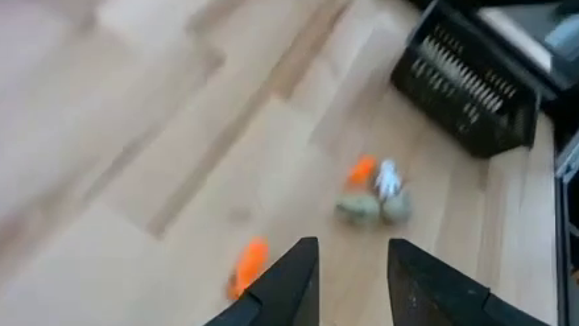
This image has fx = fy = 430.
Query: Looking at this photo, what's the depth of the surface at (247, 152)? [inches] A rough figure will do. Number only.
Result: 12
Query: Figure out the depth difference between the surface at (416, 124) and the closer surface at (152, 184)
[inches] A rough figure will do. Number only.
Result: 6
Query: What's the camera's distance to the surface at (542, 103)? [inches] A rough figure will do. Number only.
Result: 22
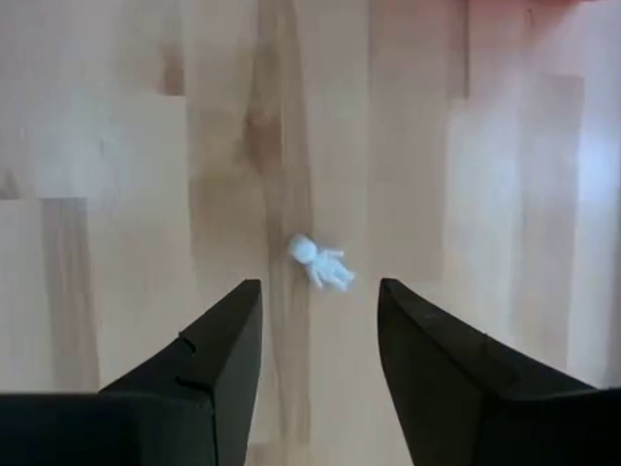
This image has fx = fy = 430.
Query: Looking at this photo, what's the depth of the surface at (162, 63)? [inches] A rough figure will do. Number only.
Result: 7
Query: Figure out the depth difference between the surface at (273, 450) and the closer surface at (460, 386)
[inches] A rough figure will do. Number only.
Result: 6
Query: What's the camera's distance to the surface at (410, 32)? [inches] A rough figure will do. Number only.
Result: 9
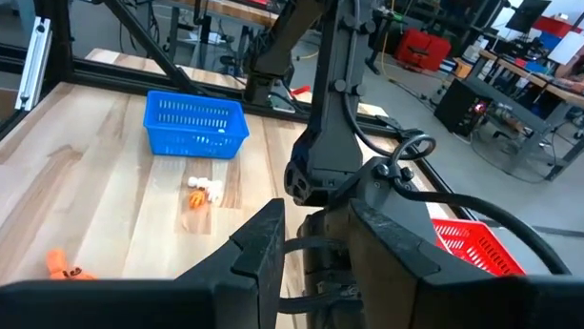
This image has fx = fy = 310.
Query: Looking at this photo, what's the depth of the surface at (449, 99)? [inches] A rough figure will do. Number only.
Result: 139
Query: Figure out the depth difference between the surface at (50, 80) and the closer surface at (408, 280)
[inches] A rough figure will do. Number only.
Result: 19
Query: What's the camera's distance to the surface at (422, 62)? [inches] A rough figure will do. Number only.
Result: 180
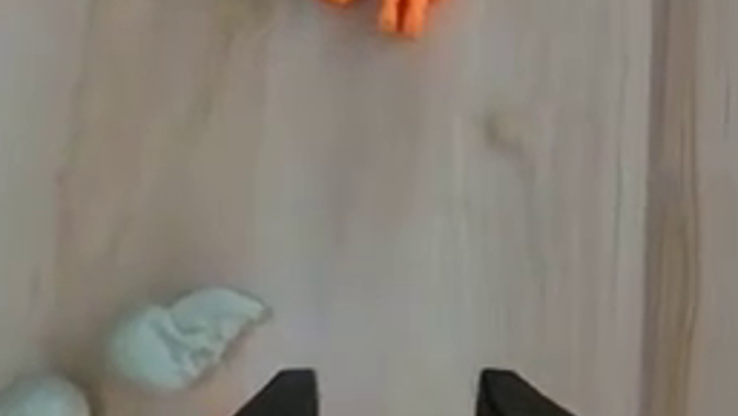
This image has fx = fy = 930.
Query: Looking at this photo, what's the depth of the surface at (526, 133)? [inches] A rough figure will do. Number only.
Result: 8
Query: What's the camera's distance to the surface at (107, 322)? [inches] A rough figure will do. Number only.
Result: 8
